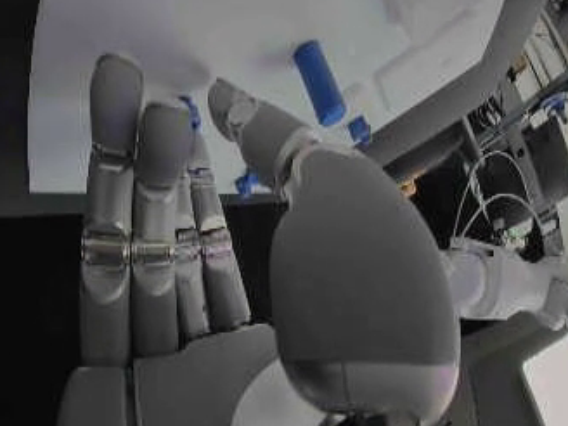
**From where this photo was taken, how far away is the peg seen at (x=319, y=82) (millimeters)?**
112 millimeters

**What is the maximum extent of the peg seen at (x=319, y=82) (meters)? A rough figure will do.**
0.04 meters

